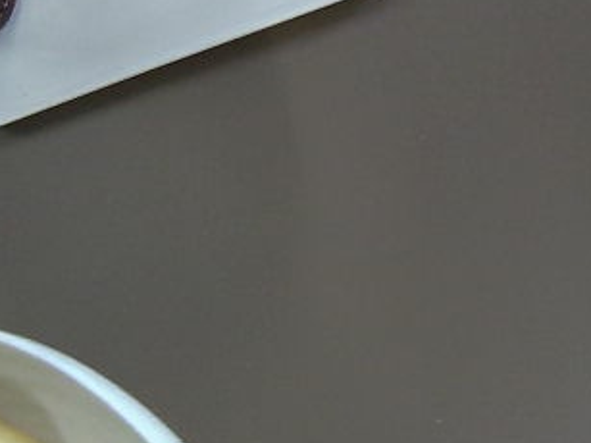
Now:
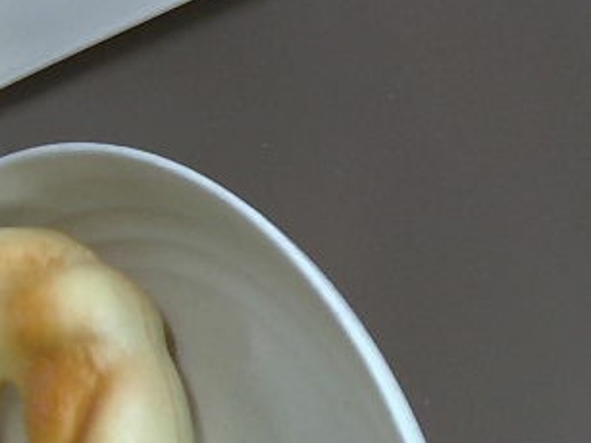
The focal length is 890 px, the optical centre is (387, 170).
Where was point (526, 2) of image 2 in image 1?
[551, 60]
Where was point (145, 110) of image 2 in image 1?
[195, 132]
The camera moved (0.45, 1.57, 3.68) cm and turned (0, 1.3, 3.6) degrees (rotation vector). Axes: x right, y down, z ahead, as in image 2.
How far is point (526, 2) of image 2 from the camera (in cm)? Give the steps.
Match in image 1: (551, 60)
Lens distortion: small
Corrected for the turn = (551, 60) rotated by (0, -1.3, -3.6) degrees = (523, 51)
Shift in y = 51 - 2 = 49 px
Pixels from centre = 51 - 170 = -119 px
Depth = (focal length * move down - pixels from centre * move ahead) / shift = (890 * 1.57 - (-119) * 3.68) / 49 = (1397.3 - (-437.92)) / 49 = 1835.22 / 49 = 37.5 cm
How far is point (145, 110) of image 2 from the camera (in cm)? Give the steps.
Match in image 1: (195, 132)
Lens distortion: small
Corrected for the turn = (195, 132) rotated by (0, -1.3, -3.6) degrees = (172, 145)
Shift in y = 145 - 110 = 35 px
Pixels from centre = 145 - 170 = -25 px
Depth = (focal length * move down - pixels from centre * move ahead) / shift = (890 * 1.57 - (-25) * 3.68) / 35 = (1397.3 - (-92)) / 35 = 1489.3 / 35 = 42.6 cm
